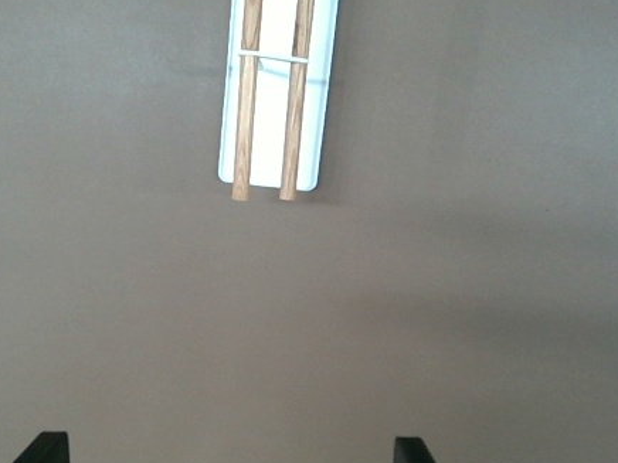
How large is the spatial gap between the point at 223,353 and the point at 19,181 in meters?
0.303

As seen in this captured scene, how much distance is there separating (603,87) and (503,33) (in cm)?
11.3

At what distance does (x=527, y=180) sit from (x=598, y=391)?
254 millimetres

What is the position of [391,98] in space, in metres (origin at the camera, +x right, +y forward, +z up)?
(0.083, 0.578, 0.136)

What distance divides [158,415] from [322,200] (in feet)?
1.071

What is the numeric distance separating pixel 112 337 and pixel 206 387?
0.411ft

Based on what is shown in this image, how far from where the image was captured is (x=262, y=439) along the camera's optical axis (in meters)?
0.645

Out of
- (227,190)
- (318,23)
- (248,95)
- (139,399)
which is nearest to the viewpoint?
(248,95)

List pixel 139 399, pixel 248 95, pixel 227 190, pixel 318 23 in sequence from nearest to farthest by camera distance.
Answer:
1. pixel 248 95
2. pixel 318 23
3. pixel 227 190
4. pixel 139 399

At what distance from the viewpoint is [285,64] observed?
0.520 meters

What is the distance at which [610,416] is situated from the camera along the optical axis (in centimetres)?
63.1

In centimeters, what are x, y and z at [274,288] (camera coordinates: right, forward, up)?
(-4.0, 61.4, -6.4)

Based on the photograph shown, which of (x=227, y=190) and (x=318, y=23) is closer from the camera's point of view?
(x=318, y=23)

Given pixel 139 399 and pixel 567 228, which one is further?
pixel 139 399

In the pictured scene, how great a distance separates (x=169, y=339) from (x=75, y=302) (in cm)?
11.8

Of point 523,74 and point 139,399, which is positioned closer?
point 523,74

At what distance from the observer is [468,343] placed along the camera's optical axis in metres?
0.620

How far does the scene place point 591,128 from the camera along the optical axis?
58.0 cm

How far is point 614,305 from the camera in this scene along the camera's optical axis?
61.0 cm

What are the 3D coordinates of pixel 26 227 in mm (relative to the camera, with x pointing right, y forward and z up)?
(-325, 606, 5)

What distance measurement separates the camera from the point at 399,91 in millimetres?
577

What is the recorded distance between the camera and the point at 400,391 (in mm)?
631

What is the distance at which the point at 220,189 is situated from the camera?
597 mm
